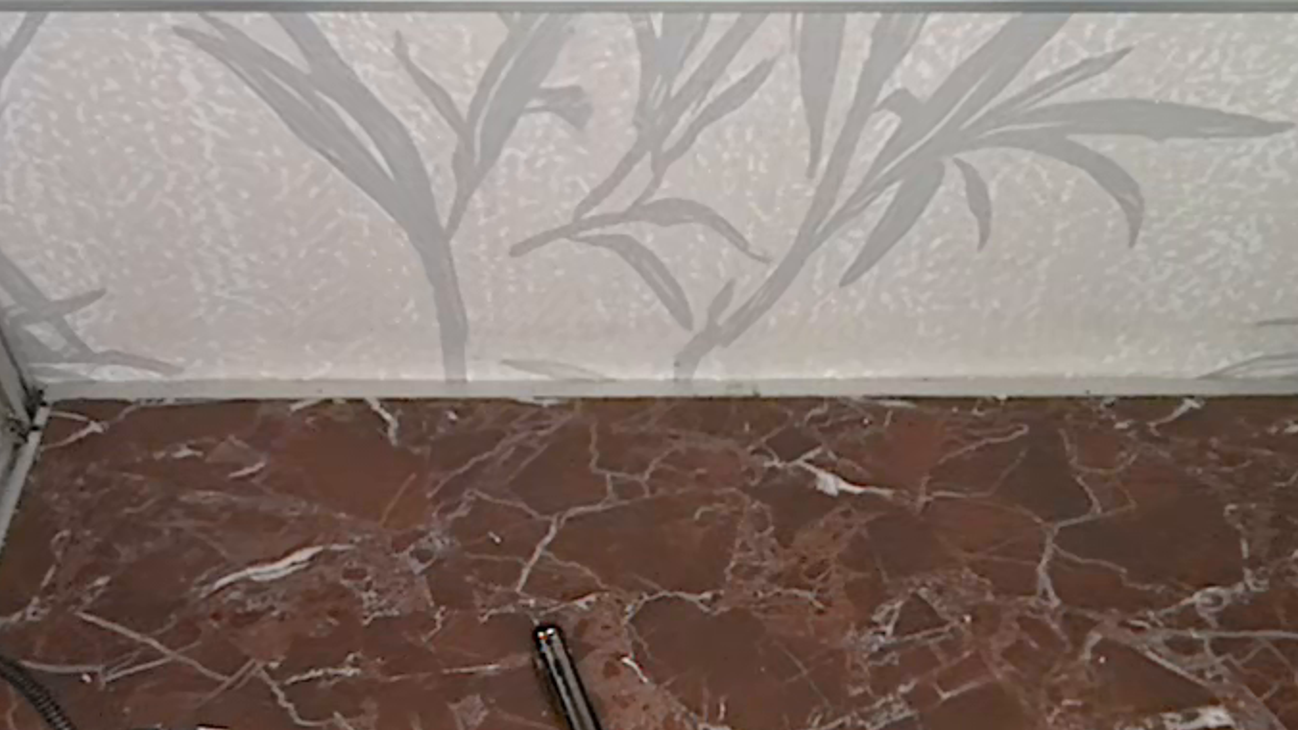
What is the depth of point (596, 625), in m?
1.086
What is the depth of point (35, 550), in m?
1.136
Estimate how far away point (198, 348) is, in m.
1.245
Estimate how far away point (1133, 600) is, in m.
1.109
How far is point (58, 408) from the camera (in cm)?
123.5
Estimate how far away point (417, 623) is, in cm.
108.6
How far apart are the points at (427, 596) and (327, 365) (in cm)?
27.8
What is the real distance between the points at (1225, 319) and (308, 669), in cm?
83.5
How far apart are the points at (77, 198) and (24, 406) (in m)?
0.228
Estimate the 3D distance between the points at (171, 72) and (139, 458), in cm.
32.8
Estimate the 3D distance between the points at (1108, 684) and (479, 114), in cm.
64.0
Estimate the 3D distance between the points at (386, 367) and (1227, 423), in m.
0.738
